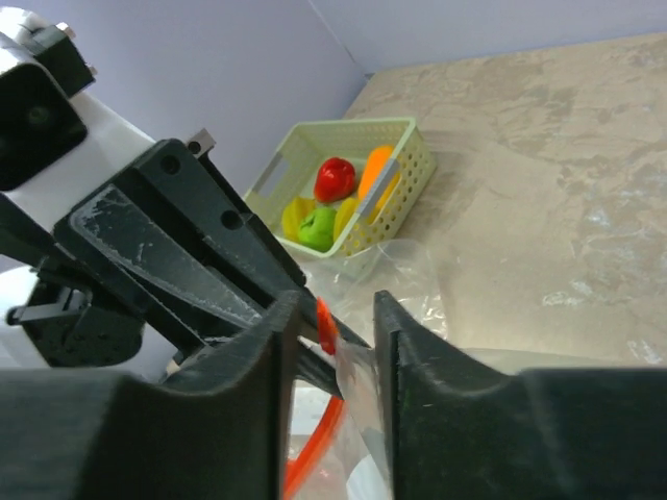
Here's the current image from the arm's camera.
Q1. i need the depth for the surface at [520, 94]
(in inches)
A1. About 20.8 inches.

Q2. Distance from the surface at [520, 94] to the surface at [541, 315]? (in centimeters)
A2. About 31.4 centimeters.

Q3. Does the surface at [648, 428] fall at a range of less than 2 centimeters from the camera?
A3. Nope.

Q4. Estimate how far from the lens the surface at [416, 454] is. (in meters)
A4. About 0.080 meters.

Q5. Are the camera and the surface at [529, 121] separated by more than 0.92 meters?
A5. Nope.

